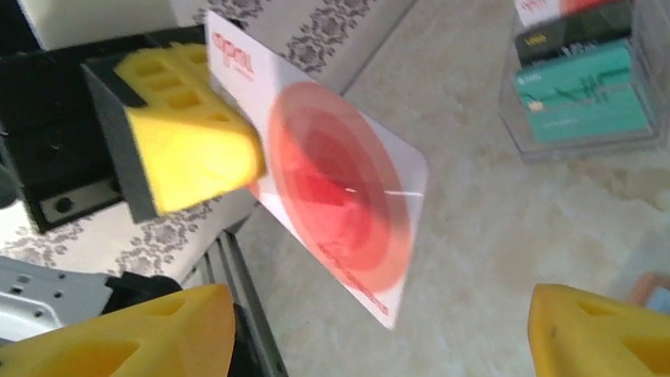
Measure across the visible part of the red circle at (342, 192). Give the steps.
Actual size ≈ 5.4 cm
Edges: (293, 85), (386, 288)
Size in pixels = √((386 - 293)² + (288 - 85)²) = 223 px
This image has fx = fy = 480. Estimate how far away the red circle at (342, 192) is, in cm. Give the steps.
Depth = focal length · actual size / size in pixels = 480 · 5.4 / 223 = 11.6 cm
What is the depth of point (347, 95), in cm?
74.4
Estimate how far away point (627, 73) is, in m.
0.301
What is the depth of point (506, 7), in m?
0.549
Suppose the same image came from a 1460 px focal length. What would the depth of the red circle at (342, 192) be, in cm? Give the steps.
Depth = focal length · actual size / size in pixels = 1460 · 5.4 / 223 = 35.4 cm
